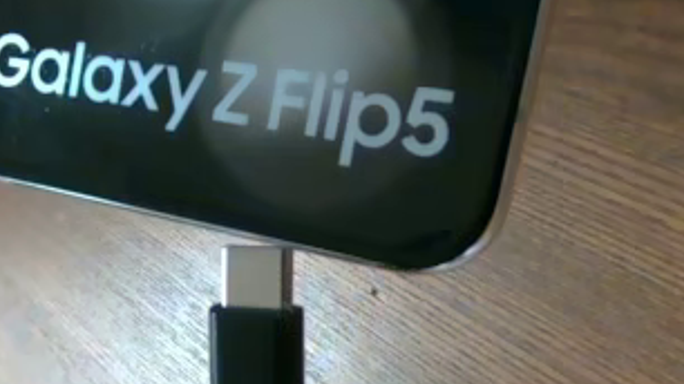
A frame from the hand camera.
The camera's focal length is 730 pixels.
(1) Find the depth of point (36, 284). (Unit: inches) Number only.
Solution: 13.7
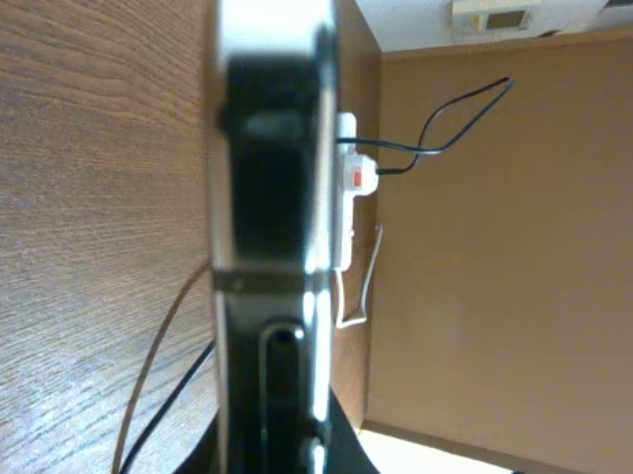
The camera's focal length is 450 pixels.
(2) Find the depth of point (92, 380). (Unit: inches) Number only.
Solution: 8.1
